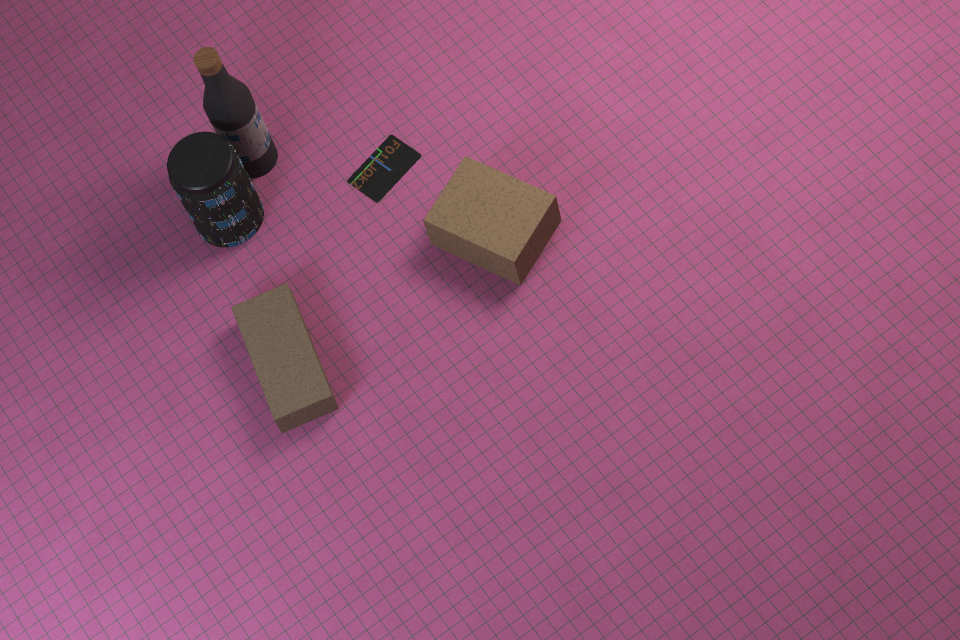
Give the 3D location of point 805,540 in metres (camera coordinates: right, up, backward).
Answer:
(0.361, -0.245, -2.126)

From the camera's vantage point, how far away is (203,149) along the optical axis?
2292 mm

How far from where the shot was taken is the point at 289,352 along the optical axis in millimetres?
2276

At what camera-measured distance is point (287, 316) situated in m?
2.298

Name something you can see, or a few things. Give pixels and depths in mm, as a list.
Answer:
- box (493,220): 2290 mm
- jar (215,189): 2279 mm

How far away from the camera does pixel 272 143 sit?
242.4 cm

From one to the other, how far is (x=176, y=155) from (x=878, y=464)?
0.898 metres

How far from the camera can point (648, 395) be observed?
7.315 ft

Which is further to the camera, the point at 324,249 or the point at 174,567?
the point at 324,249

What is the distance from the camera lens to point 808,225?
7.533 feet

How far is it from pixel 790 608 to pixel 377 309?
0.615 m

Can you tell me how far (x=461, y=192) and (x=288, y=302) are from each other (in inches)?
9.72

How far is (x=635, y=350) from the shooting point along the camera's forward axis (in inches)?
88.87

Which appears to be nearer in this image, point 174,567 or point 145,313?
point 174,567

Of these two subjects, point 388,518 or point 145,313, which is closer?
point 388,518

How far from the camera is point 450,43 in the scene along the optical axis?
8.156ft

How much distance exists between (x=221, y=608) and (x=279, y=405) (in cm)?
24.4

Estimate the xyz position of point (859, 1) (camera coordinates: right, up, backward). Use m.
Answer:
(0.480, 0.403, -2.423)
